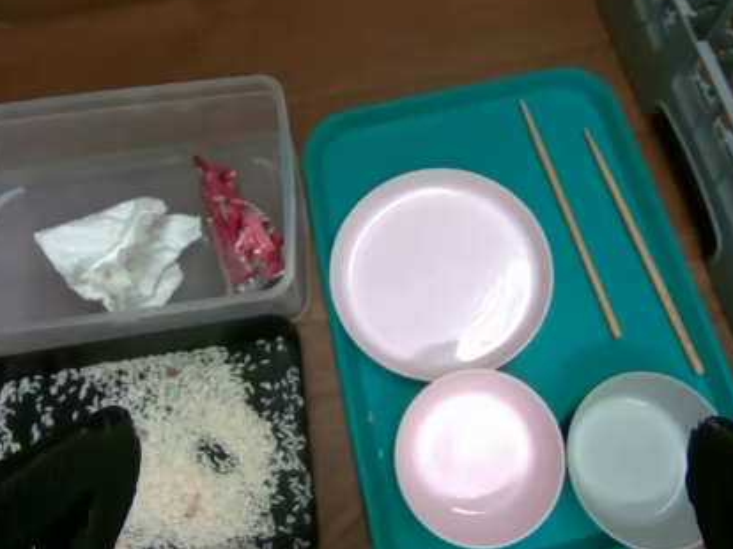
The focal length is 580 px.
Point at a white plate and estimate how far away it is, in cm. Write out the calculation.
Location: (439, 277)
Opposite edges: (333, 292), (549, 252)
Apparent span = sqrt((549 - 333)^2 + (292 - 252)^2) = 220 px
Actual span ≈ 18.4 cm
Distance from the camera = focal length * actual span / apparent span = 580 * 18.4 / 220 = 48.5 cm
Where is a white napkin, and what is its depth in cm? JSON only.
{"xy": [114, 250], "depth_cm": 45.5}
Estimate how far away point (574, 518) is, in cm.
43.0
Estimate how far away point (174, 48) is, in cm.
58.6
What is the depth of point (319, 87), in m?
0.57
